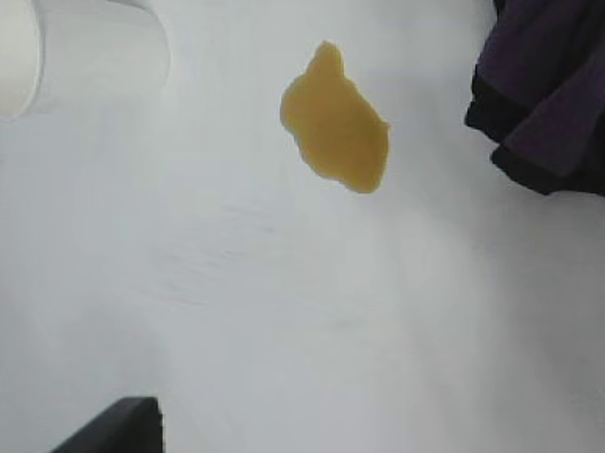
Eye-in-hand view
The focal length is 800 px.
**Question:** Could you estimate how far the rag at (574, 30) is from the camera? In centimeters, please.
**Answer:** about 25.7 cm

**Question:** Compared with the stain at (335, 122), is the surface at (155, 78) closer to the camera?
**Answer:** no

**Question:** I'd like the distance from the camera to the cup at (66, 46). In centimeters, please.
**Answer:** about 40.3 cm

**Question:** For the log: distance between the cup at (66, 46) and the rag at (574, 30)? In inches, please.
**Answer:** about 9.8 in

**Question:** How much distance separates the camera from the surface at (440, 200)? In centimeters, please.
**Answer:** about 33.4 cm

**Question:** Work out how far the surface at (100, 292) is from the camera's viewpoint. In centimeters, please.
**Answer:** about 52.3 cm

